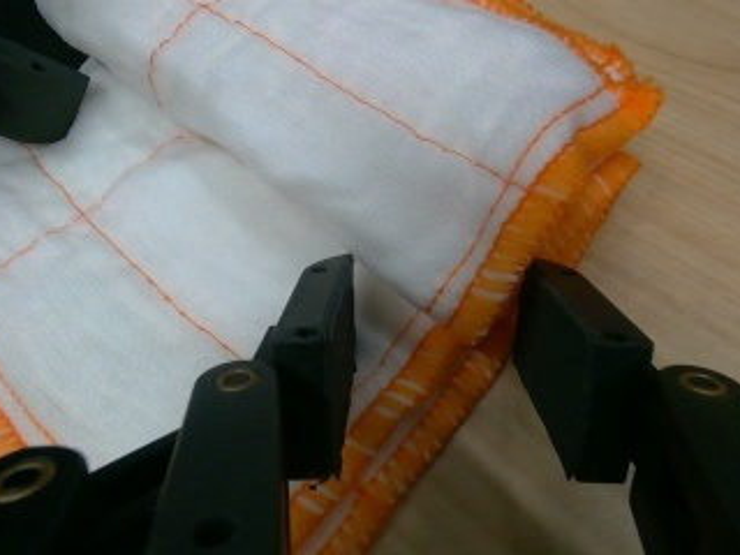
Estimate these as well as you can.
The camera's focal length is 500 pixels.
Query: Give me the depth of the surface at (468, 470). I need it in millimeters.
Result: approx. 100 mm
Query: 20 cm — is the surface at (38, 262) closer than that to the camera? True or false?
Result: true
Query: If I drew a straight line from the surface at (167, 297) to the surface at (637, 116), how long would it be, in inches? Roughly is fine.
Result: approx. 4 in
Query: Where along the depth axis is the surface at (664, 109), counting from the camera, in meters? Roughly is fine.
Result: approx. 0.13 m
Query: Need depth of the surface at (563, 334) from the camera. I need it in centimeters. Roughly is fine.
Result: approx. 8 cm
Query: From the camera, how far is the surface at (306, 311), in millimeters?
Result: approx. 78 mm
